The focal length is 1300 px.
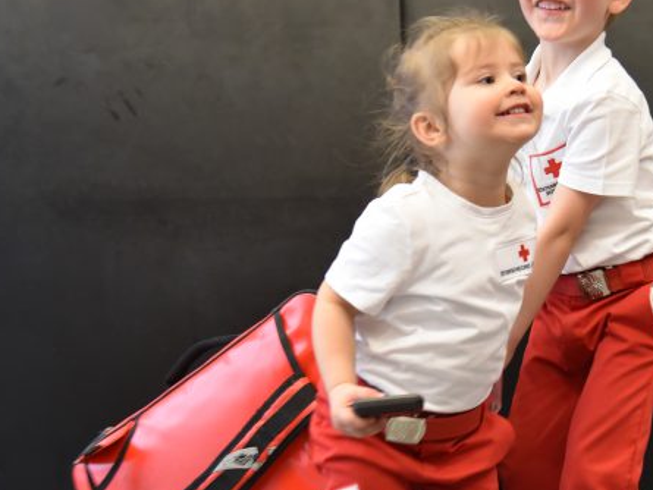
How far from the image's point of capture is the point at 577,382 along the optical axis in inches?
80.6

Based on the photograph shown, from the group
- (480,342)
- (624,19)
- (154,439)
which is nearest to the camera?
(480,342)

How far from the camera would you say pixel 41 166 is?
2.82m

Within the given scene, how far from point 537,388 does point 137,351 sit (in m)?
1.04

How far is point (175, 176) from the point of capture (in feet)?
9.11

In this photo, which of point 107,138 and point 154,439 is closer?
point 154,439

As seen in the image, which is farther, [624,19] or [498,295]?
[624,19]

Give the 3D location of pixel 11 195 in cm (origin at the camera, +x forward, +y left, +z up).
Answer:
(283, 66, 10)

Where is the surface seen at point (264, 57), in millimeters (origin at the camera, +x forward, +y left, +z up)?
(2749, 127, 391)

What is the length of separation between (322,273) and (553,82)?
84cm

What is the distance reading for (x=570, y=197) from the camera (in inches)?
75.5

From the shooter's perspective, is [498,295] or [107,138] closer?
[498,295]

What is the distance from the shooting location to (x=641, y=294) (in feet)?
6.32

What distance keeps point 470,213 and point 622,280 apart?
315 millimetres

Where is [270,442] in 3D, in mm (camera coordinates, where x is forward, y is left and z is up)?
(1979, 83, -297)

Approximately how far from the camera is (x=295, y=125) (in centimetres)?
274

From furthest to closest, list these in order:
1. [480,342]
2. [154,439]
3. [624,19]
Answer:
[624,19] > [154,439] > [480,342]

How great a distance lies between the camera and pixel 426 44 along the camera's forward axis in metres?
1.83

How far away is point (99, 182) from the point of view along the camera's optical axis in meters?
2.80

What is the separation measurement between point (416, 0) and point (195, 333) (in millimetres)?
835

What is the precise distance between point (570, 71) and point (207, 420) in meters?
0.78

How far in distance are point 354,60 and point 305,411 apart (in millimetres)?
984

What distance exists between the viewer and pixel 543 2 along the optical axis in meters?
2.00
